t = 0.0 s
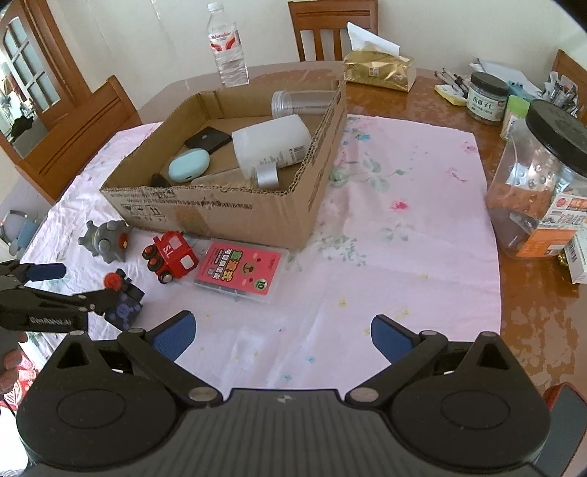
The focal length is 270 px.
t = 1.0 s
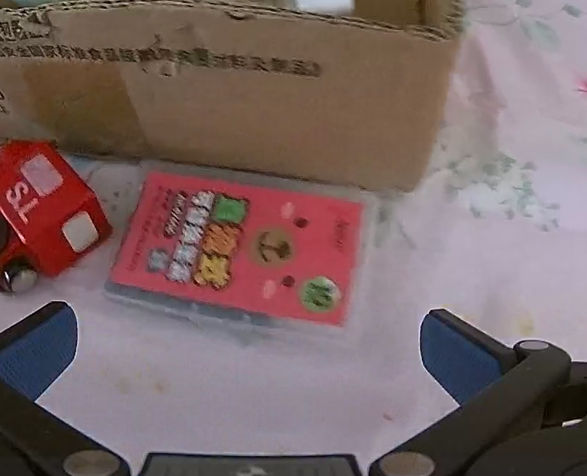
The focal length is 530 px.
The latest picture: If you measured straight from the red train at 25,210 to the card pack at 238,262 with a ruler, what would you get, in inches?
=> 2.9 in
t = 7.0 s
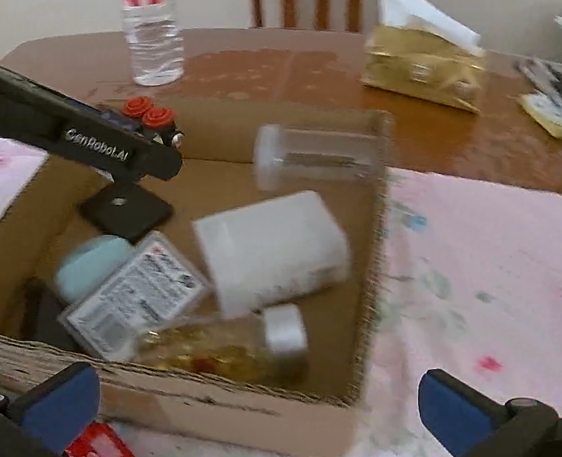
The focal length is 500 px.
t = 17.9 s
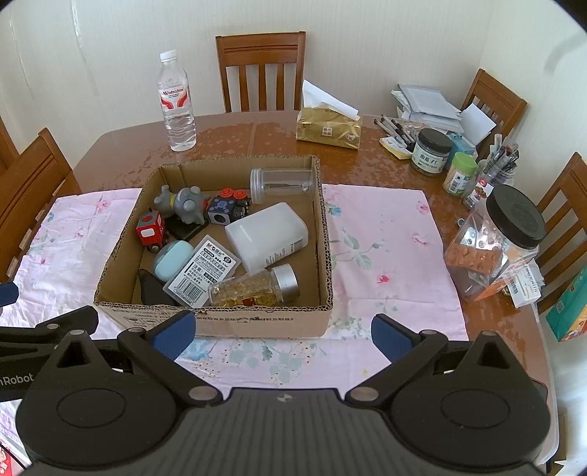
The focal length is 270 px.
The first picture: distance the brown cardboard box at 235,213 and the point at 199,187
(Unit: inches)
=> 1.5 in
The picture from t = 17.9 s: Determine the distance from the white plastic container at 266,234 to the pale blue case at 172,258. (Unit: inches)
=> 4.7 in
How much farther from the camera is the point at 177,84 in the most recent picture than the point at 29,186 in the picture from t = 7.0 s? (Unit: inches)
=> 3.4 in
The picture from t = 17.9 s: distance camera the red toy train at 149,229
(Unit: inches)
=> 12.3 in
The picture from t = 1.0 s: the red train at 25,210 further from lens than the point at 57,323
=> yes
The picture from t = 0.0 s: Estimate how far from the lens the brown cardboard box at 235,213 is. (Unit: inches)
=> 9.2 in
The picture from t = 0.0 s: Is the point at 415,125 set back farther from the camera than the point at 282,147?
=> yes
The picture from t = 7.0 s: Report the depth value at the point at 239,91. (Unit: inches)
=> 21.4 in
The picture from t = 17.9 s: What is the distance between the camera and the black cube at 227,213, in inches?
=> 14.1 in
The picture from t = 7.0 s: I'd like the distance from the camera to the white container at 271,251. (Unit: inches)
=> 11.3 in
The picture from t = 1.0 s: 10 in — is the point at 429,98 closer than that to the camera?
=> yes
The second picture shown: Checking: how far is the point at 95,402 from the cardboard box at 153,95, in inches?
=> 4.0 in
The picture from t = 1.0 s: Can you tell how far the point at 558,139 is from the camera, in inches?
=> 7.9 in
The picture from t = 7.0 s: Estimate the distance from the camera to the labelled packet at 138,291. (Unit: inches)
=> 11.7 in
